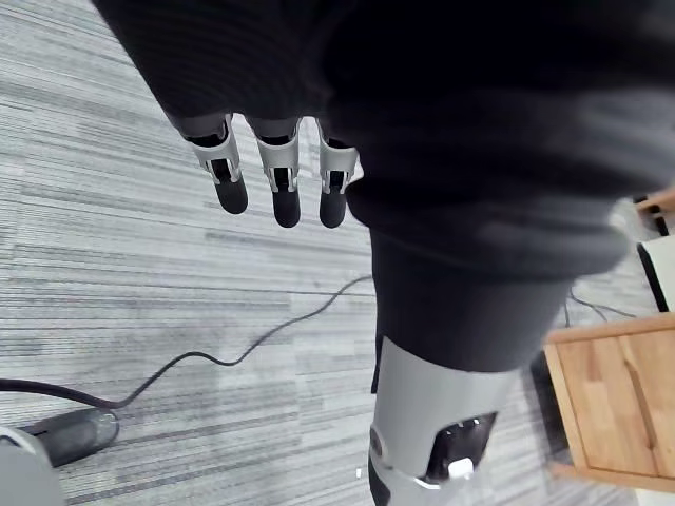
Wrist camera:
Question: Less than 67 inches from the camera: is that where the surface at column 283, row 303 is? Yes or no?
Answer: Yes

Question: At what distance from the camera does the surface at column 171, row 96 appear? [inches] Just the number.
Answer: 3.1

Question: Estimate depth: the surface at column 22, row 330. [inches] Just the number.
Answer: 19.1

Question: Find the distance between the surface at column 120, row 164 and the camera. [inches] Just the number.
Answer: 24.1

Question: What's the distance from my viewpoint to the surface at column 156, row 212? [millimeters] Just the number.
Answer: 616

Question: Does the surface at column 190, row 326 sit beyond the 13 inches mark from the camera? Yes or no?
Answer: Yes

